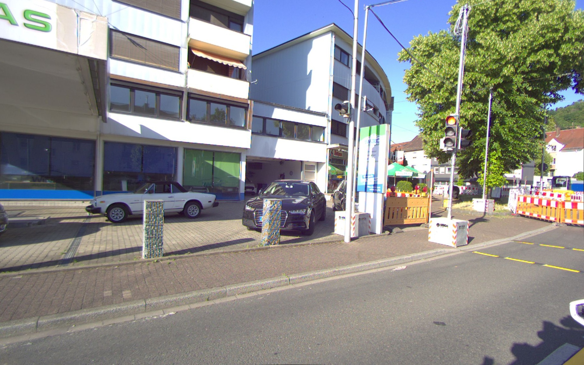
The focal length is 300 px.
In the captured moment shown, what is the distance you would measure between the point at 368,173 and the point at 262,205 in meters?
3.76

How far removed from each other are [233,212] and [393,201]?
19.7 feet

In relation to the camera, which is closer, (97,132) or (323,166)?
(97,132)

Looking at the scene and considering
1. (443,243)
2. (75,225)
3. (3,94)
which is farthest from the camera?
(3,94)

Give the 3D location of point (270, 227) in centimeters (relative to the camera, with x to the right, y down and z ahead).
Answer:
(-51, 90, 659)

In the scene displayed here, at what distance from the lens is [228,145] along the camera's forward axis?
17.8 metres

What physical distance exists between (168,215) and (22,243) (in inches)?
185

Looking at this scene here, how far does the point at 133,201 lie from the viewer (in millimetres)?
9468

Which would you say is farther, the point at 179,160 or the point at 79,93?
the point at 179,160

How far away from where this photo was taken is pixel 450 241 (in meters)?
7.67

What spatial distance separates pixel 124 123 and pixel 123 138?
36.4 inches

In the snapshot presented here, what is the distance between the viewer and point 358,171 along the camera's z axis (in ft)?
30.1

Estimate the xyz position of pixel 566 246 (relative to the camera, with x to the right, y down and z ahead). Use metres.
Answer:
(7.11, 1.54, 7.81)

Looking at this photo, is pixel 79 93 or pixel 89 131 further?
pixel 89 131

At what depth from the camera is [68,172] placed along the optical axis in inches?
544

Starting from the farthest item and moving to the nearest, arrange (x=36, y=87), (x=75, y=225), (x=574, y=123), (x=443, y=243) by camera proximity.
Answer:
1. (x=574, y=123)
2. (x=36, y=87)
3. (x=75, y=225)
4. (x=443, y=243)

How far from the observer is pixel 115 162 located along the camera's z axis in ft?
48.4

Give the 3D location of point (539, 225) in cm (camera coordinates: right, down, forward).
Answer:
(951, 152, 1163)

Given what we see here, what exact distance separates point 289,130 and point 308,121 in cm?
349

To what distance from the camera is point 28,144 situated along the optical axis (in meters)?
13.0

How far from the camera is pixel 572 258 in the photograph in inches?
255

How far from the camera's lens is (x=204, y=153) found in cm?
1713

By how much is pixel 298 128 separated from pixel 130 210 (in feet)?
51.5
